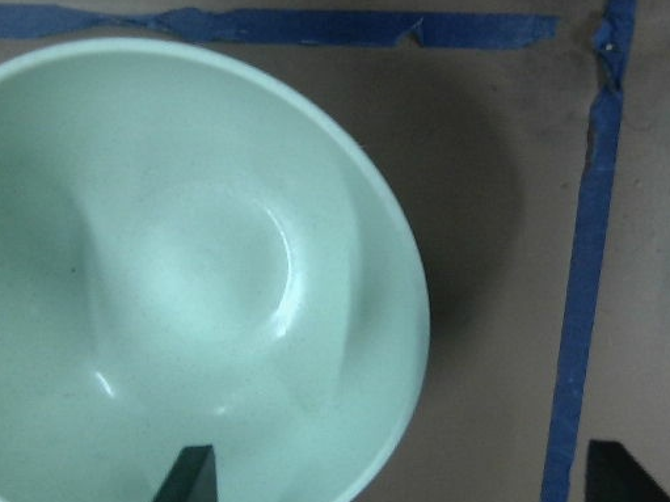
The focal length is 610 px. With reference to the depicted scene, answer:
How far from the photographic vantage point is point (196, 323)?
200 millimetres

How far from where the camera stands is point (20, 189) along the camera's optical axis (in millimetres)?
172

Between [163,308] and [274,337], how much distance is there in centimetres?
3.8

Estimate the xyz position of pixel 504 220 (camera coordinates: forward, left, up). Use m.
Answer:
(0.189, -0.053, 0.009)

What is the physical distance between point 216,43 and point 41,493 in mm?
136

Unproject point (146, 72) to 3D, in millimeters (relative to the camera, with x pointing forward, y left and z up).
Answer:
(146, 45, 43)

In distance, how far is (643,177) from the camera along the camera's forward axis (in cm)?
18.2

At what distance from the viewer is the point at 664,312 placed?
194mm

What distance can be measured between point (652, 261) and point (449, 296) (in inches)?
2.57

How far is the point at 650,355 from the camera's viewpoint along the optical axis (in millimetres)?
198

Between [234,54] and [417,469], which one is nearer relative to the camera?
[234,54]

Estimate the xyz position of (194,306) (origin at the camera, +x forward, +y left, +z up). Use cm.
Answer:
(19.8, 4.5, -1.8)

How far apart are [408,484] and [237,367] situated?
0.249 feet

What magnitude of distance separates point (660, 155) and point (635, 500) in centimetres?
10.7

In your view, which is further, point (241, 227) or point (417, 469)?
point (417, 469)

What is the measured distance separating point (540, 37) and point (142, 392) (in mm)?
165

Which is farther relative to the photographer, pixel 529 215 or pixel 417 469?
pixel 417 469

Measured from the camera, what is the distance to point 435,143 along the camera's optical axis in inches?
7.21

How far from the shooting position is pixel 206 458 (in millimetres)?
140

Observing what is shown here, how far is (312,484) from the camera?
16.7 centimetres

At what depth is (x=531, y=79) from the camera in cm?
17.6
